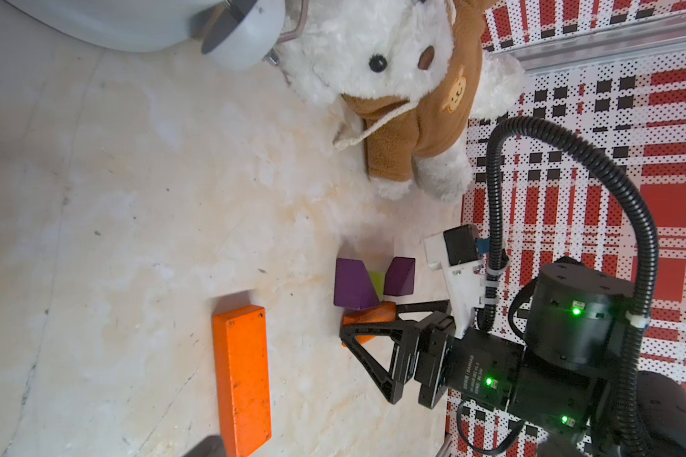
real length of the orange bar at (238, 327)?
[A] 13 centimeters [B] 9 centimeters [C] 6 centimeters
[B] 9 centimeters
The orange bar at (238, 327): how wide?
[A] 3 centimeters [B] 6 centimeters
[A] 3 centimeters
